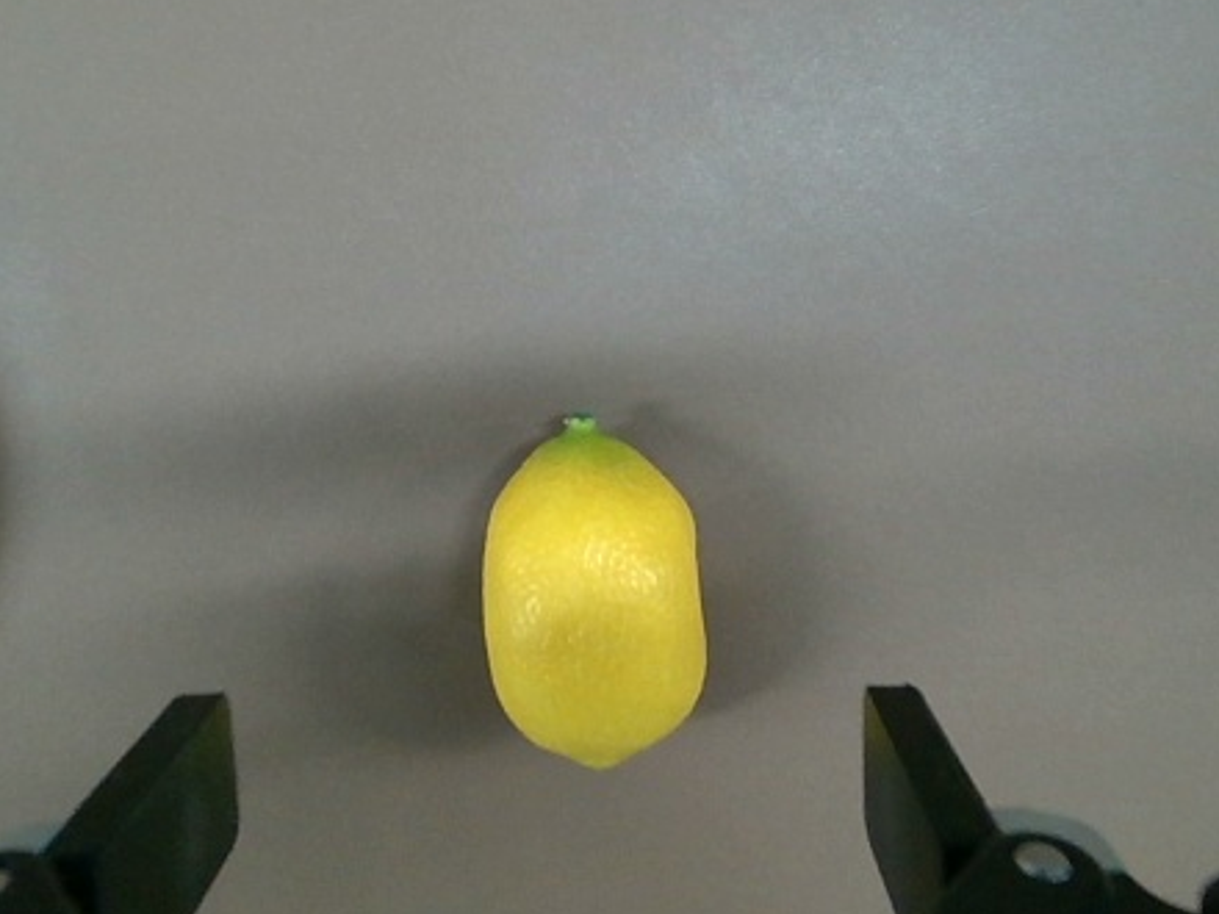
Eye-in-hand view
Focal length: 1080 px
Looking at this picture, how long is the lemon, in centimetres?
9.3
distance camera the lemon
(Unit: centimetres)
26.4
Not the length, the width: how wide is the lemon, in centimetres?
5.6
